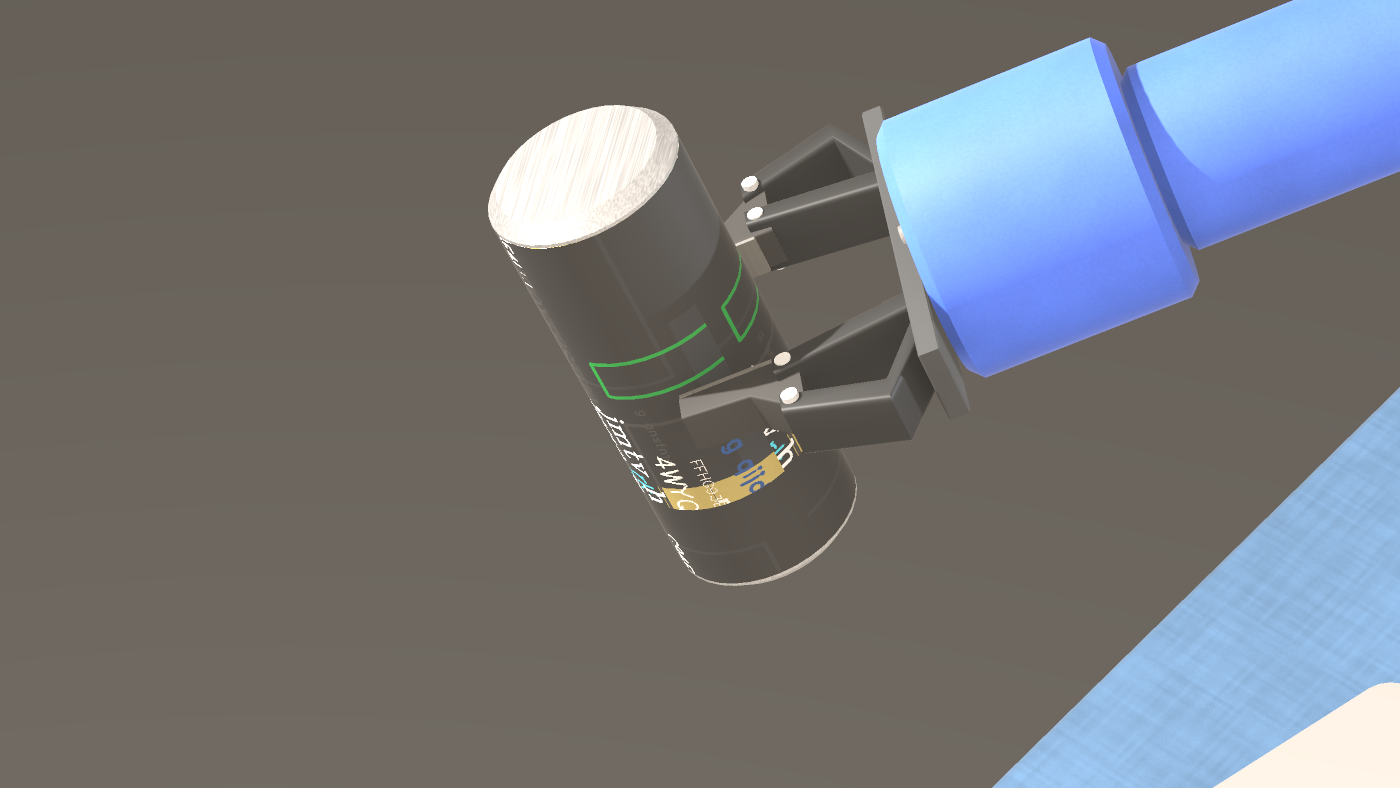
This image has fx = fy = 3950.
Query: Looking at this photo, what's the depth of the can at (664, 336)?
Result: approximately 1.01 m
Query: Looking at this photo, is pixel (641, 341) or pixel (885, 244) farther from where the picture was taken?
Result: pixel (885, 244)
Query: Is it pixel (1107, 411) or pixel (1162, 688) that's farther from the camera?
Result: pixel (1107, 411)
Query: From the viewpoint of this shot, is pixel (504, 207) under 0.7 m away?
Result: no
